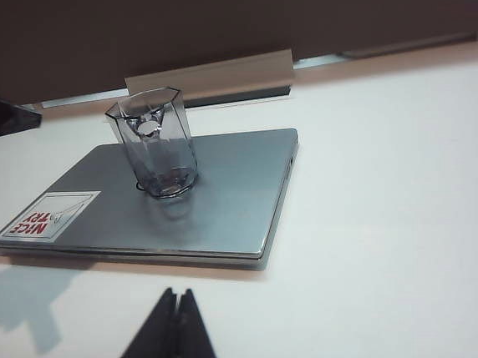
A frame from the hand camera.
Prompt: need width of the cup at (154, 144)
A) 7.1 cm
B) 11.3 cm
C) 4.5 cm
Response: A) 7.1 cm

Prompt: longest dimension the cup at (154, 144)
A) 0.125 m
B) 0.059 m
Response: A) 0.125 m

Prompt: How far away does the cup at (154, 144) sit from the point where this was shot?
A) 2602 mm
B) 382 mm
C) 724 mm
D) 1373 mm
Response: B) 382 mm

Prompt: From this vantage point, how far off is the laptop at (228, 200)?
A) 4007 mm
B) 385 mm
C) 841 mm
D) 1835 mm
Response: B) 385 mm

